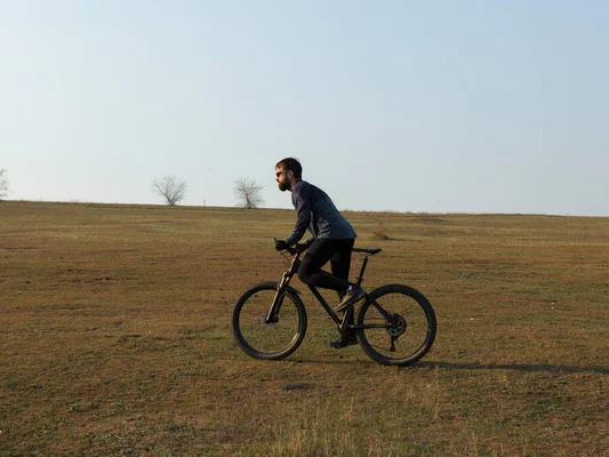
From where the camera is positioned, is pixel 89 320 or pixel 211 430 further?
pixel 89 320

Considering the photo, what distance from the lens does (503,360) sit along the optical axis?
816 cm

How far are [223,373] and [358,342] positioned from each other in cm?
151

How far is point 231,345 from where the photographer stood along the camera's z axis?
9.00 metres

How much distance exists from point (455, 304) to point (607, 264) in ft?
32.2

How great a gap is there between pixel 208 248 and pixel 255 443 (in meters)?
19.1

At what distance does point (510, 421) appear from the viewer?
606cm

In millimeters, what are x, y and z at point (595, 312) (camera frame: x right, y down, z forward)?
(5035, 1452, 12637)

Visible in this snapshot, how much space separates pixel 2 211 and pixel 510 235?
39.7 m

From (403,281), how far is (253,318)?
8.96m

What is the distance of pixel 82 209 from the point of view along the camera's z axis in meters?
67.8

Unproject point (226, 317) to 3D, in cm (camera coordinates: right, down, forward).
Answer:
(-123, 140, 1157)

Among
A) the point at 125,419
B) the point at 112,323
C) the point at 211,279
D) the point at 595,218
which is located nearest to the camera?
the point at 125,419

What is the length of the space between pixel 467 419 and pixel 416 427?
0.51 metres

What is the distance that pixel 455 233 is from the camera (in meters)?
38.9

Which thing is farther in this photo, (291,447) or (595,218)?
(595,218)

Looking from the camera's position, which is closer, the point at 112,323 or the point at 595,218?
the point at 112,323

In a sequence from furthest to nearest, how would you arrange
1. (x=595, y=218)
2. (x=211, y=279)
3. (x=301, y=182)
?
(x=595, y=218)
(x=211, y=279)
(x=301, y=182)

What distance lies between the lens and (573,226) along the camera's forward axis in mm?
50958

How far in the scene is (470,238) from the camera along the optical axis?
35.0m

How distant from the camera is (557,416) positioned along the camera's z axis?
6164 millimetres

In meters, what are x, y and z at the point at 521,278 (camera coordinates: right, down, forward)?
(5.30, 1.21, 17.87)

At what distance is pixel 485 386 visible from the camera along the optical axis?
702 cm
